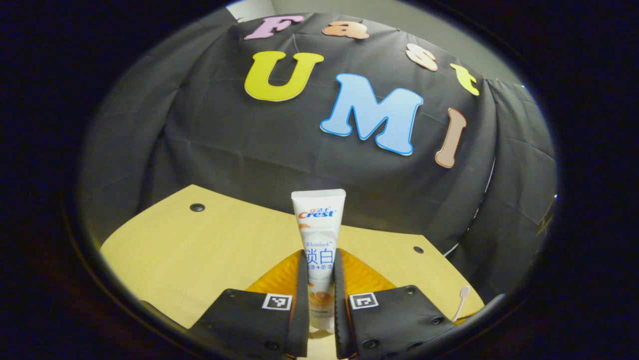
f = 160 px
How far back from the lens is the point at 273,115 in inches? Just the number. 20.6
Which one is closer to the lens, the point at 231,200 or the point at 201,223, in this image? point at 201,223
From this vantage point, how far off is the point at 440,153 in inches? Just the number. 21.8
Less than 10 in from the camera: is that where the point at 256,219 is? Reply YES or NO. NO.
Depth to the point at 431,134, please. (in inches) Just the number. 21.3
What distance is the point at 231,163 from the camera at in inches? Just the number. 22.5
